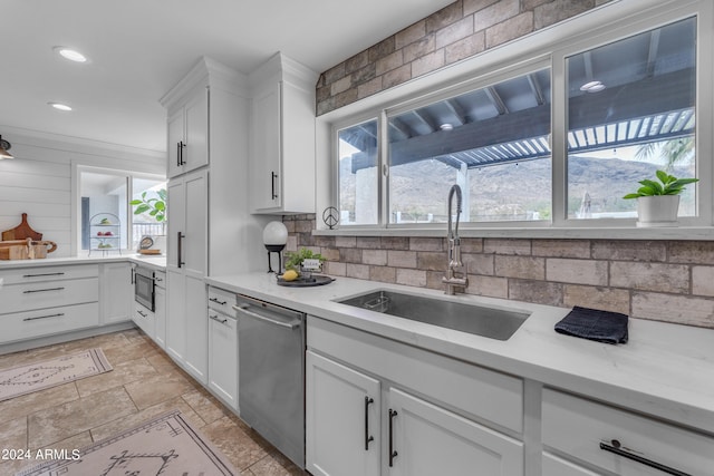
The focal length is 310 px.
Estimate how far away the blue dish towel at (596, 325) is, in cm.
104.8
